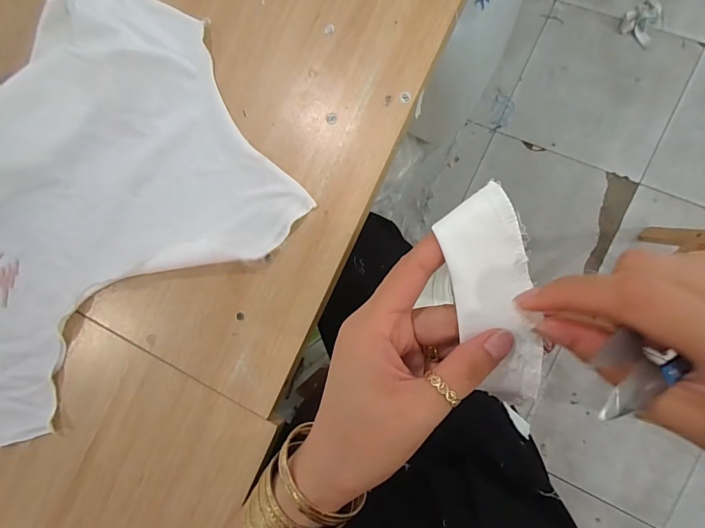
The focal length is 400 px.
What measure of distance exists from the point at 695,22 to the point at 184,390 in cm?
146.3

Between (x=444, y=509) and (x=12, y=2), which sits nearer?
(x=444, y=509)

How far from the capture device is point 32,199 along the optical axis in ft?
1.48

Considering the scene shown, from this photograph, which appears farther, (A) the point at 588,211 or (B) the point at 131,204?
(A) the point at 588,211

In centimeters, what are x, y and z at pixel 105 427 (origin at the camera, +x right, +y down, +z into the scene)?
(-27.2, 18.0, 44.2)

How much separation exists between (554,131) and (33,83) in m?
1.14

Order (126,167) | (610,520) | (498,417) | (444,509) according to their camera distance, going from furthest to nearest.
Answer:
(610,520), (126,167), (498,417), (444,509)

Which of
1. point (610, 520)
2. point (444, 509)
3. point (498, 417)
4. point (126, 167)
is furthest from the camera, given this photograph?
point (610, 520)

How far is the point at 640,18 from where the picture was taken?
1.07m

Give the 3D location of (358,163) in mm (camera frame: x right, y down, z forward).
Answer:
(5, -100, 399)

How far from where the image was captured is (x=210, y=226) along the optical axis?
16.61 inches

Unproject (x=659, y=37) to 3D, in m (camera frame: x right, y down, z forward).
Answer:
(0.813, -0.601, 1.063)

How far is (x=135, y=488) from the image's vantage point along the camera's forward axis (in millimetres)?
427

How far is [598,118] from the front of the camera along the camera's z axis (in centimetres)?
108.3

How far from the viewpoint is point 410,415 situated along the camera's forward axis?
0.17 metres

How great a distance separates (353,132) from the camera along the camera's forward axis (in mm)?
400

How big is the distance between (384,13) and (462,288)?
1.102 feet

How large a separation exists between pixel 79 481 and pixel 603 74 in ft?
4.58

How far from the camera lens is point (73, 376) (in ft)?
1.48

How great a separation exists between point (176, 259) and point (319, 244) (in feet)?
0.51

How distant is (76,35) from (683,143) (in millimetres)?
1318

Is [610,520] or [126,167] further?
[610,520]

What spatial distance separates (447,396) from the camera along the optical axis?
17.4 cm
